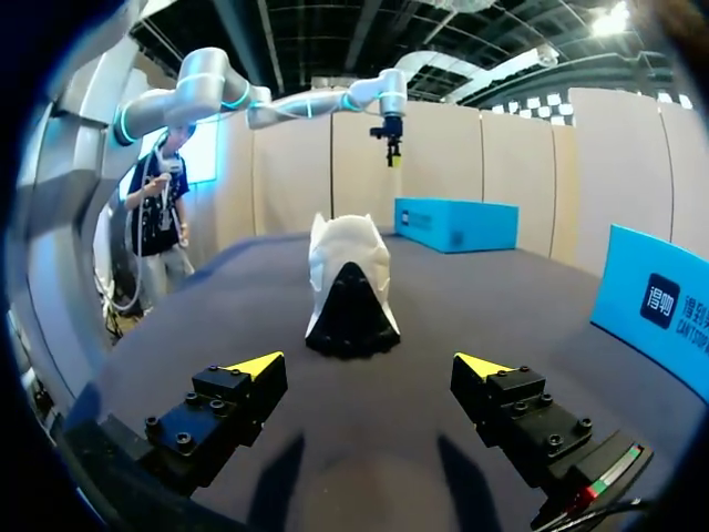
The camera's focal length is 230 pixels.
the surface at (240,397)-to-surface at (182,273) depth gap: 1116 mm
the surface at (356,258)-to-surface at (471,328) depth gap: 54 mm
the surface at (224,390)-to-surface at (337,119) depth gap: 1478 mm
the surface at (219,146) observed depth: 1548 mm
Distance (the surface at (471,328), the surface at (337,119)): 1854 mm
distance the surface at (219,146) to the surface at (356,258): 2204 mm
